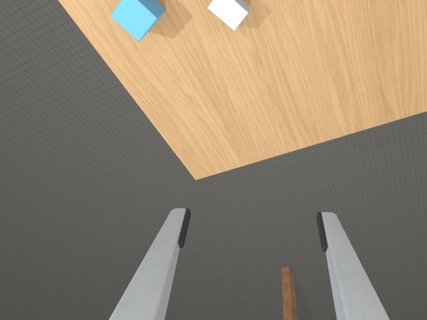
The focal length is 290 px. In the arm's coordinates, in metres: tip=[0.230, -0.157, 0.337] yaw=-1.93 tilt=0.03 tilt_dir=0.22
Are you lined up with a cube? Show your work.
Cube: pixel (137, 12)
Going straight down, the gripper lands at: (261, 21)
Offset right in the picture ≈ -0.152 m
Offset up in the picture ≈ 0.018 m
Picture right, in the arm's axes = (cos(yaw), sin(yaw)) = (cos(-1.93), sin(-1.93)) = (-0.352, -0.936)
Picture up, in the arm's axes = (-sin(yaw), cos(yaw)) = (0.936, -0.352)
Move = offset right × picture right + offset up × picture up = -0.152 × (-0.352, -0.936) + 0.018 × (0.936, -0.352) = (0.070, 0.136) m
Goal = tip + move = (0.230, -0.157) + (0.070, 0.136) = (0.300, -0.021) m
Length of the move = √(0.070² + 0.136²) = 0.153 m
Lined up (within 0.02 m)? 0.153 ≥ 0.02, so no
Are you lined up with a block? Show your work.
Block: pixel (229, 7)
Going straight down, the gripper lands at: (261, 21)
Offset right in the picture ≈ -0.042 m
Offset up in the picture ≈ 0.024 m
Picture right, in the arm's axes = (cos(yaw), sin(yaw)) = (cos(-1.93), sin(-1.93)) = (-0.352, -0.936)
Picture up, in the arm's axes = (-sin(yaw), cos(yaw)) = (0.936, -0.352)
Move = offset right × picture right + offset up × picture up = -0.042 × (-0.352, -0.936) + 0.024 × (0.936, -0.352) = (0.037, 0.031) m
Goal = tip + move = (0.230, -0.157) + (0.037, 0.031) = (0.267, -0.126) m
Length of the move = √(0.037² + 0.031²) = 0.048 m
Lined up (within 0.02 m)? 0.048 ≥ 0.02, so no
